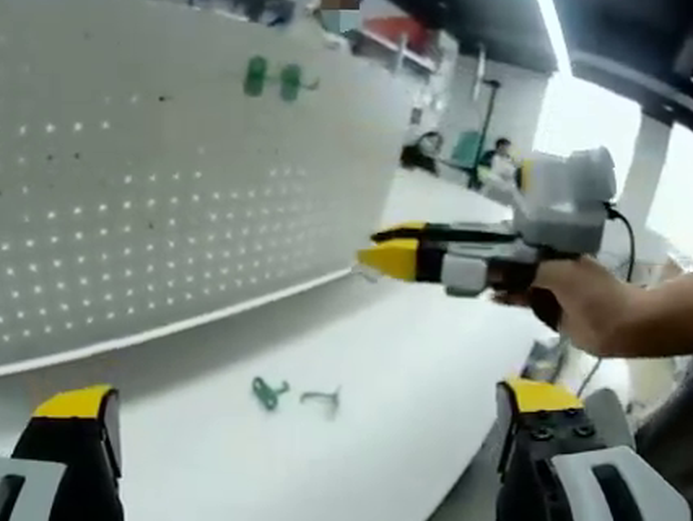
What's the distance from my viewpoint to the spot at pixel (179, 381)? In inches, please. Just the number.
13.2

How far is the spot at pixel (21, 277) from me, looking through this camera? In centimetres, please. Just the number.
21.4

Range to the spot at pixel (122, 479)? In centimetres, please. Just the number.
21.0

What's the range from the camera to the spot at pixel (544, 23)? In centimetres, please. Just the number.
303.8

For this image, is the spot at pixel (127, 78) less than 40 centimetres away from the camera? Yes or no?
yes

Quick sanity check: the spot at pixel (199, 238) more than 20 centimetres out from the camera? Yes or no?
yes

